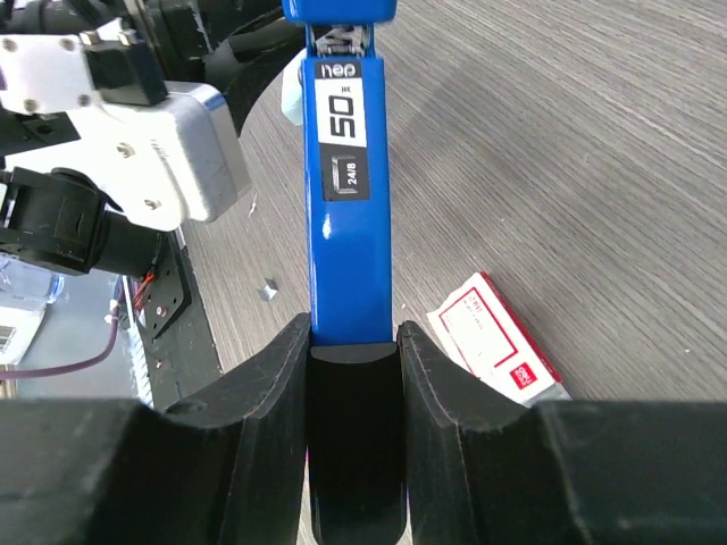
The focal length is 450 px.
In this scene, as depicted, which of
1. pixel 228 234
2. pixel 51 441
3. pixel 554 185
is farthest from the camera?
pixel 228 234

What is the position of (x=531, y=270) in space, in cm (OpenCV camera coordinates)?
(8.6, -0.1, 23.1)

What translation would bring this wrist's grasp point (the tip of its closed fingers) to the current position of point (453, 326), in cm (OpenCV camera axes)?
(5.0, 1.1, 8.9)

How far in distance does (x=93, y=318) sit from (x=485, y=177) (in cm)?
54.5

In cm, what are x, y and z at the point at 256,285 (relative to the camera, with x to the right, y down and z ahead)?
(-9.2, 1.1, 37.7)

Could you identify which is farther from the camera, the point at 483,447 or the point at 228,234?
the point at 228,234

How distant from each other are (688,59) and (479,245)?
130 millimetres

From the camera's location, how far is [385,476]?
0.390 feet

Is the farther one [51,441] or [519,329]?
[519,329]

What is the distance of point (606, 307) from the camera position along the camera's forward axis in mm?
205

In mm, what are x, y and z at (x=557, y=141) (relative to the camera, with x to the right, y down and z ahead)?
(104, -71, 239)

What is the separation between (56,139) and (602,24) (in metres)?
0.285

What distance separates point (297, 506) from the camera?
118mm

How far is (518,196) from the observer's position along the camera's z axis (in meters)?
0.246

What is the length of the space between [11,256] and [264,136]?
0.828 ft

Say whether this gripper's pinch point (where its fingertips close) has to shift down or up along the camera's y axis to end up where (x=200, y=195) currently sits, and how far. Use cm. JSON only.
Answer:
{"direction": "up", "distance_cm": 4.3}

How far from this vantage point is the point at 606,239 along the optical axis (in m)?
0.212

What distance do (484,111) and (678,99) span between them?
0.331ft

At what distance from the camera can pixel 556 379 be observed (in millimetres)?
204

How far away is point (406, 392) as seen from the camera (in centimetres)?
11.8

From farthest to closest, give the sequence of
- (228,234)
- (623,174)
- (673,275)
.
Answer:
(228,234) → (623,174) → (673,275)

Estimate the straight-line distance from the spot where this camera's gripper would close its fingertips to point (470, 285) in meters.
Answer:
0.107

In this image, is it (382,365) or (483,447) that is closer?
(483,447)

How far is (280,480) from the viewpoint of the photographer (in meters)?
0.093

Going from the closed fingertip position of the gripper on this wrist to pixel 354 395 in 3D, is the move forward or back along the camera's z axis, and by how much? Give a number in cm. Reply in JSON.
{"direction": "back", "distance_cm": 3.2}

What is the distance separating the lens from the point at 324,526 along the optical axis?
0.120 metres

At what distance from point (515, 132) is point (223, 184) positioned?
17.8 cm
